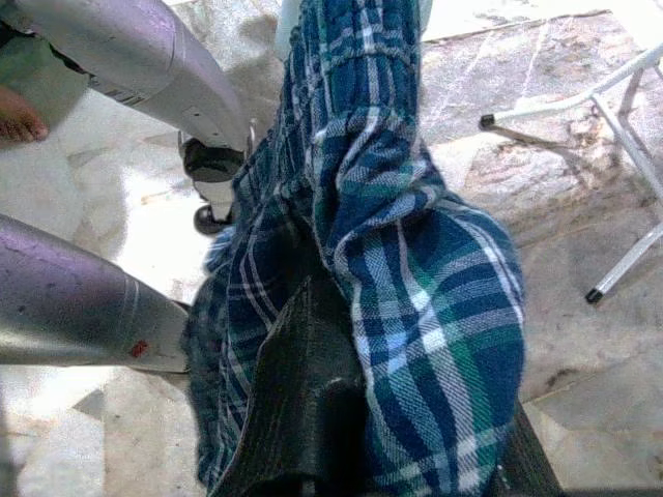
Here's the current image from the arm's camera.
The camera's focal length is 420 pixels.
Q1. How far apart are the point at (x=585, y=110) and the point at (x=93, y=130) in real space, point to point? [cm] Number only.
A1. 121.2

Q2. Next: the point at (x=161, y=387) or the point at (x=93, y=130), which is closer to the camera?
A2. point at (x=161, y=387)

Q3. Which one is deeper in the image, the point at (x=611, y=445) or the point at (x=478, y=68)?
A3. point at (x=478, y=68)

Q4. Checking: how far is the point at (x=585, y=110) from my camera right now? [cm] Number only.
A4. 108.1

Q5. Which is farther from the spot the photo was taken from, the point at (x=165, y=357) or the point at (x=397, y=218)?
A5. point at (x=165, y=357)

